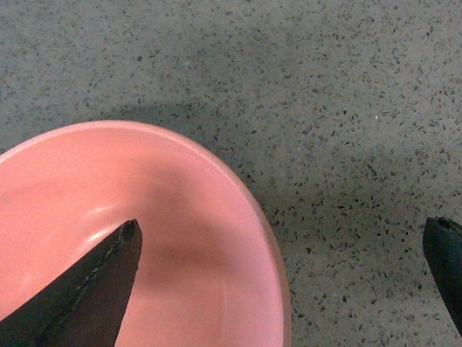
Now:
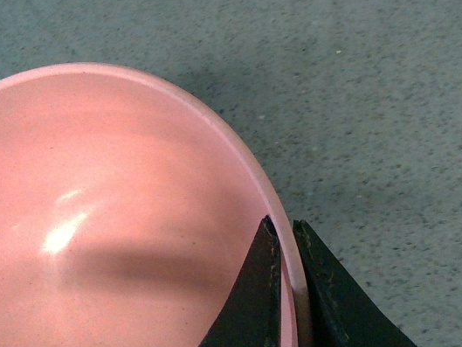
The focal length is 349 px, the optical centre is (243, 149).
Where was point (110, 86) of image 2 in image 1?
moved
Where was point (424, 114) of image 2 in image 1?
[372, 48]
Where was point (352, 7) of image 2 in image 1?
out of view
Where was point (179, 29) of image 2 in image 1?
out of view
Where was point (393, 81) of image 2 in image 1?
[338, 13]
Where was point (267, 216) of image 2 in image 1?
on the gripper
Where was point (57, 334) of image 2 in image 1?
out of view
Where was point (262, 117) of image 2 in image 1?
[185, 60]
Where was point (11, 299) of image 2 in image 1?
out of view
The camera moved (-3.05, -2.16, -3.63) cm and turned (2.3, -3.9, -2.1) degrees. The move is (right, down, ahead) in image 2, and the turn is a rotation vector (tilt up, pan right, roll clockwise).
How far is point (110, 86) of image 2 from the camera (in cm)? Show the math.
In image 1: it moved, so can't triangulate
Estimated depth ≈ 9.9 cm
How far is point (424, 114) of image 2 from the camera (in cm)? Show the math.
In image 1: (372, 48)
Lens distortion: small
Corrected for the turn = (372, 48) rotated by (-2.3, 3.9, 2.1) degrees = (402, 66)
Shift in y = 66 - 114 = -48 px
Pixels from centre = 66 - 149 = -83 px
Depth = (focal length × move down - pixels from centre × move ahead) / shift = (349 × (-2.16) - (-83) × (-3.63)) / (-48) = (-753.84 - 301.29) / (-48) = -1055.13 / (-48) = 22.0 cm
